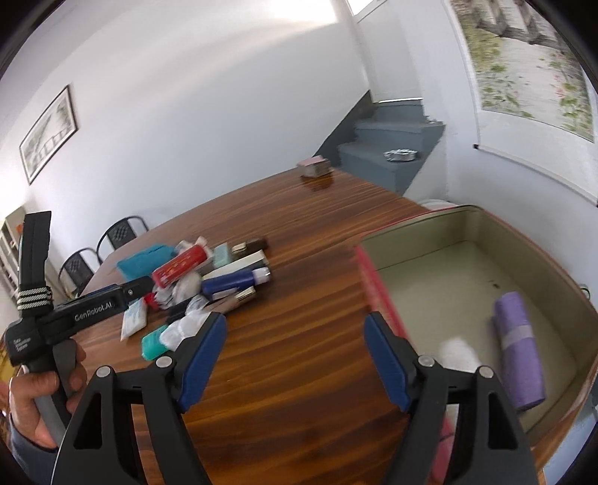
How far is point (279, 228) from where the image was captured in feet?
1.452

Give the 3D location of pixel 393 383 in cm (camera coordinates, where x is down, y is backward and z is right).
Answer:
(4.9, -7.3, 3.8)

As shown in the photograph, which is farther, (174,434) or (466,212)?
(466,212)

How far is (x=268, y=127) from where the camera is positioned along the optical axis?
1.709 m

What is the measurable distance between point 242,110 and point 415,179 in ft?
4.662

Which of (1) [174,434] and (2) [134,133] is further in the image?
(2) [134,133]

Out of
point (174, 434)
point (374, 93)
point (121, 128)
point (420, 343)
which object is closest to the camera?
point (174, 434)

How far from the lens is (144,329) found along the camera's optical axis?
30.1 cm

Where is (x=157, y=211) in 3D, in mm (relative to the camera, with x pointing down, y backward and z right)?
(-413, -1839, -1262)

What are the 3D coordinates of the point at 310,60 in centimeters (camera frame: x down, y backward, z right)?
(-167.5, -143.8, 13.3)

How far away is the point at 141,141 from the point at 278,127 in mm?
1211

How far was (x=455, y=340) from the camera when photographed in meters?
0.161

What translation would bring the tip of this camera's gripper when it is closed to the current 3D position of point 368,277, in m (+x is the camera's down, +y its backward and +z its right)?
(-0.017, -0.068, 0.065)

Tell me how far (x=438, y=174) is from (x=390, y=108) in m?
0.806

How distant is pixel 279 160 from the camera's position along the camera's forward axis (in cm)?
187.9

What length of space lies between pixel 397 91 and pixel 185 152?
1823mm

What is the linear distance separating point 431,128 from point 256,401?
1496 millimetres

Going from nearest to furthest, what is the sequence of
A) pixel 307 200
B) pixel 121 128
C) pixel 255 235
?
pixel 255 235 < pixel 307 200 < pixel 121 128

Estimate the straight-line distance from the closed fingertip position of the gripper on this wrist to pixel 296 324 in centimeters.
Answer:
11.9

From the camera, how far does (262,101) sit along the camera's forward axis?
1.581 m

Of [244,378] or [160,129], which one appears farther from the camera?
[160,129]

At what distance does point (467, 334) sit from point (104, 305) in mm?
311

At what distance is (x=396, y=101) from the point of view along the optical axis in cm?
142.0

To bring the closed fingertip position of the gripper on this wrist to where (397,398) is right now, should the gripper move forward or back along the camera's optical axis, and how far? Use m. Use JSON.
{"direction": "back", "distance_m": 0.063}

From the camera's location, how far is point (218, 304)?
281 millimetres

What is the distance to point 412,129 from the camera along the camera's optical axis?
1.118 m

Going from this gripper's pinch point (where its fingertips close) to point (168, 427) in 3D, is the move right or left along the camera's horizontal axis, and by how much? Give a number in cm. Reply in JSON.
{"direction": "left", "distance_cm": 3.7}
